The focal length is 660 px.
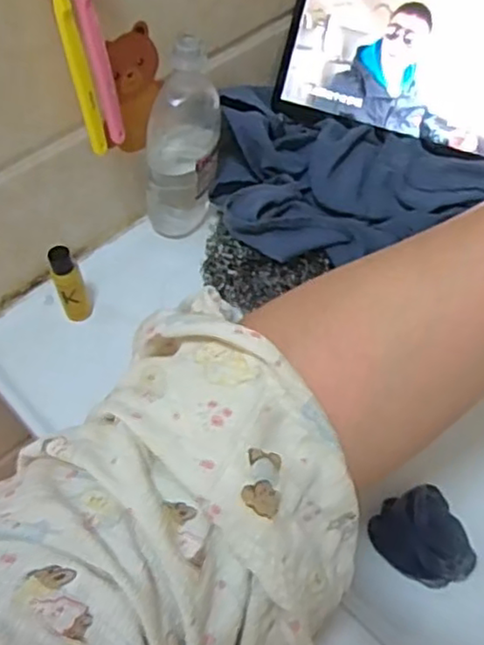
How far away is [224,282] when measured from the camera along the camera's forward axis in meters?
0.525

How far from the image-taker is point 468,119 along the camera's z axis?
0.567m

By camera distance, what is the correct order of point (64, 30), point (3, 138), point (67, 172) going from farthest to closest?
point (67, 172) > point (3, 138) > point (64, 30)

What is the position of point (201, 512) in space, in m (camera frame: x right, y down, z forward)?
(-0.016, 0.075, 0.259)

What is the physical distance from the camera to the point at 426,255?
309 millimetres

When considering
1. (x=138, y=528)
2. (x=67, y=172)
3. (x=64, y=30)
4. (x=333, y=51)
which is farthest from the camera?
(x=333, y=51)

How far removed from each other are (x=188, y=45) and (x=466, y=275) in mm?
275

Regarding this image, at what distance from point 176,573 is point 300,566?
5.9 cm

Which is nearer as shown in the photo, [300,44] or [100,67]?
[100,67]

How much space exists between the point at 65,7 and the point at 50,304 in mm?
235

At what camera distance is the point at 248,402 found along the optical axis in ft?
0.909

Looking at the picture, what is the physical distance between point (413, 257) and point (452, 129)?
31.0 cm

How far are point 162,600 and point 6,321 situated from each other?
1.143 ft

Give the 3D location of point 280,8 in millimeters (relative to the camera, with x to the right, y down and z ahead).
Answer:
(32, -271, 577)

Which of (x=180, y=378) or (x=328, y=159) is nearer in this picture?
(x=180, y=378)

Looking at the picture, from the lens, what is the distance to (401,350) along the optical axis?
0.295m

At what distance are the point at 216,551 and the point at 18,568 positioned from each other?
3.12 inches

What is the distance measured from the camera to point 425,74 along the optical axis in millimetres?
568

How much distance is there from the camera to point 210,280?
53.4 centimetres

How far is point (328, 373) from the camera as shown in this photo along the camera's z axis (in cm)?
29.0

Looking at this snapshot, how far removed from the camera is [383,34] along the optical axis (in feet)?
1.859

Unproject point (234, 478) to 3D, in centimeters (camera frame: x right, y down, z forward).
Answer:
(-0.3, 6.1, 26.1)
